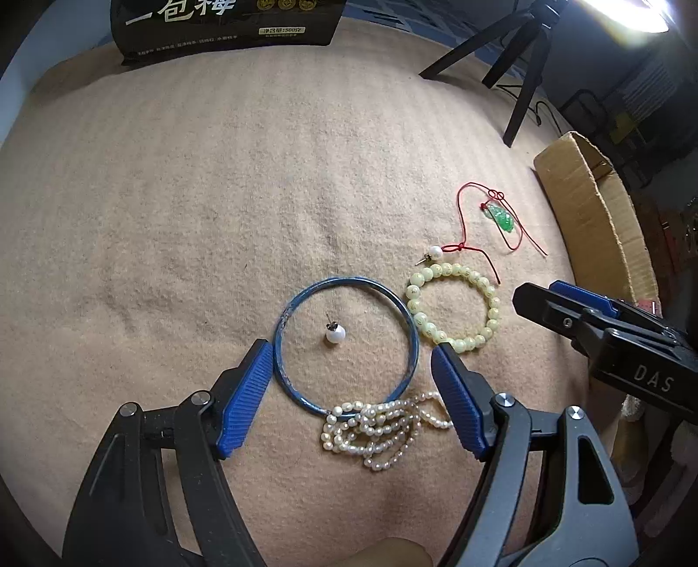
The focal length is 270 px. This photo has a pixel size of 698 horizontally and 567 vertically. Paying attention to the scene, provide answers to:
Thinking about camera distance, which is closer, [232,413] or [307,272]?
[232,413]

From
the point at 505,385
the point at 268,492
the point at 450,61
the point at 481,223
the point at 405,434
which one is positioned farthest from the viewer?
the point at 450,61

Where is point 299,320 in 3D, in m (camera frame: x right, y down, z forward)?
(-0.024, 0.021, 0.124)

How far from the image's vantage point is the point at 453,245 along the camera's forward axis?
0.157 metres

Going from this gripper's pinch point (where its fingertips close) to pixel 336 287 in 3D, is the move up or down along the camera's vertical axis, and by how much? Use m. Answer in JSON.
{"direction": "up", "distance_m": 0.029}

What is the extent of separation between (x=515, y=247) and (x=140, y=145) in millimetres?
284

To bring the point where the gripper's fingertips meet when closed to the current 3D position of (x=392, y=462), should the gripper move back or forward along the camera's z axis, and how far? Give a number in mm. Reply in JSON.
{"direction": "back", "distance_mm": 21}

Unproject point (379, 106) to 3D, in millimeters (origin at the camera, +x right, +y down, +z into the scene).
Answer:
(24, -138, 187)

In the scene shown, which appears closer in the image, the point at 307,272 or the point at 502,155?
the point at 307,272

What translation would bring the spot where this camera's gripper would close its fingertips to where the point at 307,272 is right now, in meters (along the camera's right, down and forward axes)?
(-0.021, -0.036, 0.002)

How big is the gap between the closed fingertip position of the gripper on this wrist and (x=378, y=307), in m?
0.024

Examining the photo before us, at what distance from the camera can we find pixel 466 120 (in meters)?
0.217

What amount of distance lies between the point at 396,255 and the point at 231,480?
14.7 cm

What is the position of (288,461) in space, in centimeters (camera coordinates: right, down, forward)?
(-2.9, 8.7, 10.1)

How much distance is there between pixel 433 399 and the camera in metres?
0.126

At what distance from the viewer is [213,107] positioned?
149 millimetres

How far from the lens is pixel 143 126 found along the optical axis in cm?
13.1

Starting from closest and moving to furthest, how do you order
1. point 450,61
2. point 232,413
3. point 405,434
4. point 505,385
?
point 232,413 → point 405,434 → point 505,385 → point 450,61

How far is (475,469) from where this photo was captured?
0.119m

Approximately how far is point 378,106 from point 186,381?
228 mm

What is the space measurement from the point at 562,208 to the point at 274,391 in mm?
280

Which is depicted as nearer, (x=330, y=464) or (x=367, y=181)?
(x=330, y=464)

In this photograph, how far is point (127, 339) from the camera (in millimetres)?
97

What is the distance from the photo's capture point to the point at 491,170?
0.200 m

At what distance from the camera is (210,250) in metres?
0.123

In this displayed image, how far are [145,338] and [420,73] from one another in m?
0.337

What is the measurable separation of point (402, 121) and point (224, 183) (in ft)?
0.471
